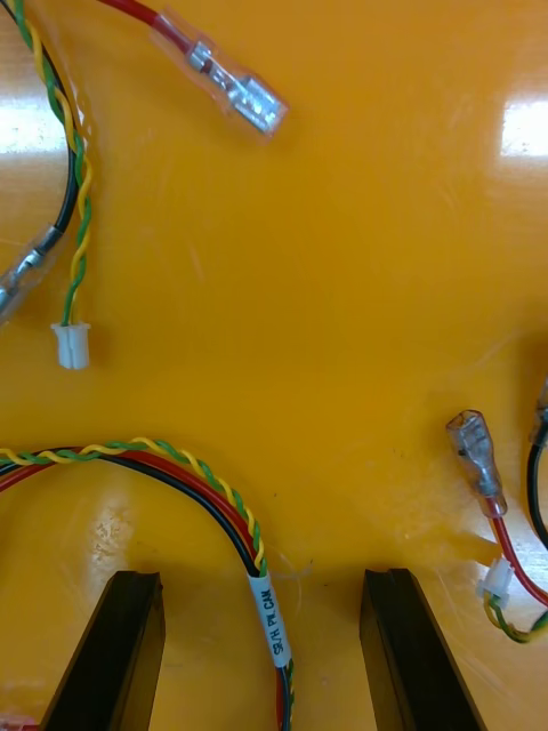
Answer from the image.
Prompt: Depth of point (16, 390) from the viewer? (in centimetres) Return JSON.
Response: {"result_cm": 9.1}

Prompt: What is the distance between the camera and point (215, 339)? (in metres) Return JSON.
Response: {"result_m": 0.087}

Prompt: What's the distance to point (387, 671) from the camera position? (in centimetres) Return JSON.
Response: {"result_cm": 7.9}

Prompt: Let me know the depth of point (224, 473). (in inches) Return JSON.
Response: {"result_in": 3.7}

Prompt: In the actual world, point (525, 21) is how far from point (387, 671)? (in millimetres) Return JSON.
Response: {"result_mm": 110}

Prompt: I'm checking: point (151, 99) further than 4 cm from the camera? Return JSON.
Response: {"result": true}

